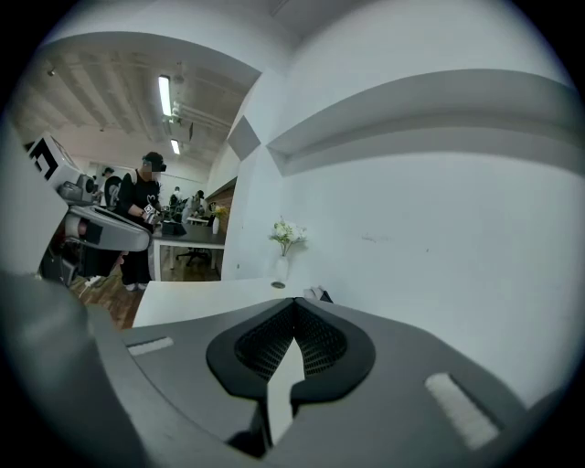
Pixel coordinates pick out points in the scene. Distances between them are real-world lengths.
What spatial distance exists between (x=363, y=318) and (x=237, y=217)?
2.885 feet

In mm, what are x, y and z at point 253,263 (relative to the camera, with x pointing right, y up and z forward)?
(-240, -192, 792)

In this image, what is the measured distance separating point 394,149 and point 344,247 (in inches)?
14.68

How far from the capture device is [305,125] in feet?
1.65

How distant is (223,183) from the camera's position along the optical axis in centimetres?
180.0

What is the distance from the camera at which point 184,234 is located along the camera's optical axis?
1.21 meters

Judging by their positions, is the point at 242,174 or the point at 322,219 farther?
the point at 242,174

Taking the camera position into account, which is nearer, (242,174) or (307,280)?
(307,280)

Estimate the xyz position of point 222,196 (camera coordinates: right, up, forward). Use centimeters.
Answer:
(-137.8, 68.5, 244.4)

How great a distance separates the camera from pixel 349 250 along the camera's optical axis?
448 mm

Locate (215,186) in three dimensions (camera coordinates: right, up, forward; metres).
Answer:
(-1.602, 0.909, 2.513)

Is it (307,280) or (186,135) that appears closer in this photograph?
(307,280)

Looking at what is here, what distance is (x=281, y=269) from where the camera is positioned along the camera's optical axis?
2.044ft

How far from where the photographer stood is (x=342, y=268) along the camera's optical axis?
0.46 meters

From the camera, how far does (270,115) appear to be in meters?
0.69

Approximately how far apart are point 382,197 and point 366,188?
0.07 m

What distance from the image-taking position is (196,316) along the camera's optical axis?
289 mm

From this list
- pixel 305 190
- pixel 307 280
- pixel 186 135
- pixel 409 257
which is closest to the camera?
pixel 409 257

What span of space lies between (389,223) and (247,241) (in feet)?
2.23

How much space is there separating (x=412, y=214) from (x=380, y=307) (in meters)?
0.28

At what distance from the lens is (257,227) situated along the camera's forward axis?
30.67 inches

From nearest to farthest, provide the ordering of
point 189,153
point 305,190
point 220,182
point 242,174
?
point 305,190
point 242,174
point 220,182
point 189,153

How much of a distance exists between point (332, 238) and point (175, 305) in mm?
566
